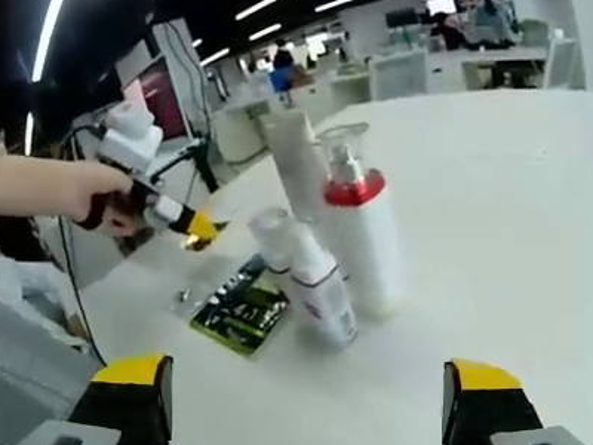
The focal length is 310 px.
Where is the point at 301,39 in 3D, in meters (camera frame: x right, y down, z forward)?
(0.098, -3.243, 4.861)

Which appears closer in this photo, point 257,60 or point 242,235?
point 242,235

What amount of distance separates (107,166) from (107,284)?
1.062 feet

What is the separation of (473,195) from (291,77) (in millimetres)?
2886

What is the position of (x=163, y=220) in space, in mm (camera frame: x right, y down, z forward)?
(-145, -2, 321)

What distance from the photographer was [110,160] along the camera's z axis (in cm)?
30.4

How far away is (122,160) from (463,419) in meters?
0.361

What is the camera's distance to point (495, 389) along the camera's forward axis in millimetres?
75

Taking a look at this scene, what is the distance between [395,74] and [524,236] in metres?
1.701

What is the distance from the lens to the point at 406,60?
163.5 cm

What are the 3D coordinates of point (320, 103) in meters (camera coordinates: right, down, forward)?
(0.219, -1.060, 2.633)

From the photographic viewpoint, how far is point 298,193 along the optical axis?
0.252 m

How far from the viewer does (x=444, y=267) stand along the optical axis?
0.946 feet

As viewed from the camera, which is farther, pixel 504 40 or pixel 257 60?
pixel 257 60

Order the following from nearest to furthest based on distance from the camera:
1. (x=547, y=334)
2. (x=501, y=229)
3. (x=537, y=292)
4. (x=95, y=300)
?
(x=547, y=334)
(x=537, y=292)
(x=501, y=229)
(x=95, y=300)

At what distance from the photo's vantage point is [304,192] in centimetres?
24.6

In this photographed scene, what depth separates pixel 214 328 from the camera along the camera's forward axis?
320 mm

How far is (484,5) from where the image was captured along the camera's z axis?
2985 millimetres

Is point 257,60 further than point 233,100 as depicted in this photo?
Yes

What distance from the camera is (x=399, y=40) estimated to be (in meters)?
4.400

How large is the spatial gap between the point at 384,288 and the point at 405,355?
58 millimetres

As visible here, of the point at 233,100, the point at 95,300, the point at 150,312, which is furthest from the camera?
the point at 233,100

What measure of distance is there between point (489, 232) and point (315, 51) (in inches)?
219.03
